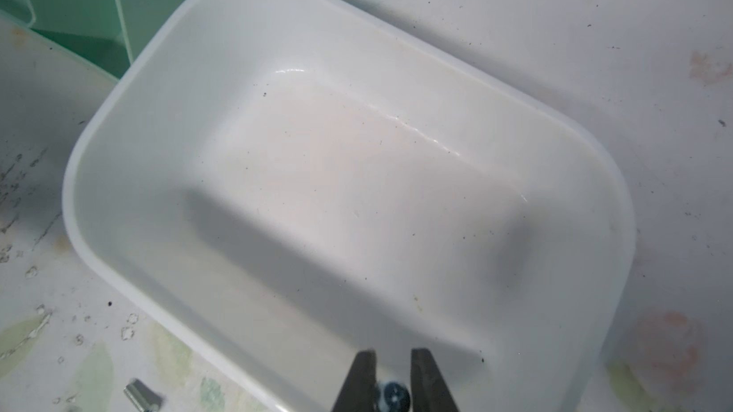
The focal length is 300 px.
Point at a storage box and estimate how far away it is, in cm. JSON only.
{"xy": [138, 154], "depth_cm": 16.8}
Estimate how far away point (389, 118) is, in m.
0.214
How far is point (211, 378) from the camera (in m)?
0.186
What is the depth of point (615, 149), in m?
0.205
